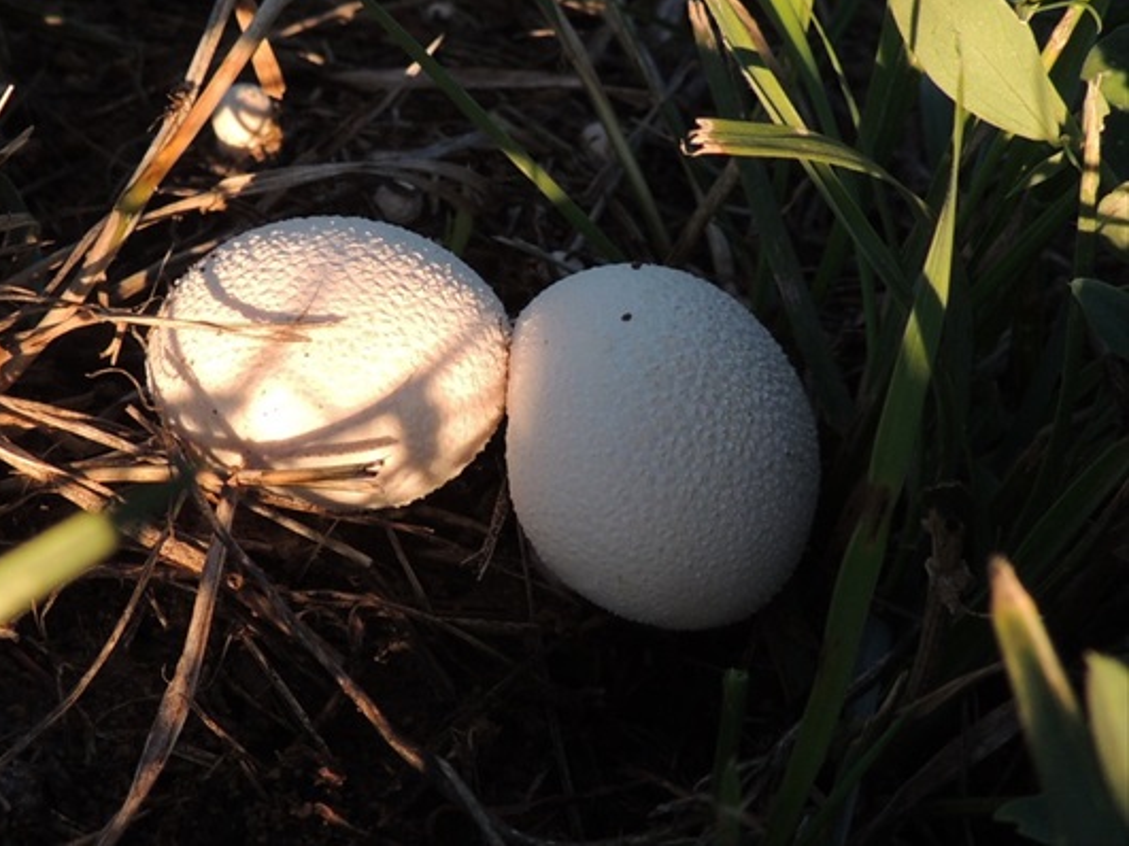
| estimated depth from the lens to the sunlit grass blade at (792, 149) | 10.1 inches |
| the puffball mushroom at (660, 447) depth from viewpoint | 10.5 inches |
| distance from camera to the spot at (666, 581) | 10.7 inches |
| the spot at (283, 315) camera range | 10.7 inches |
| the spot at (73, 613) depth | 11.1 inches |
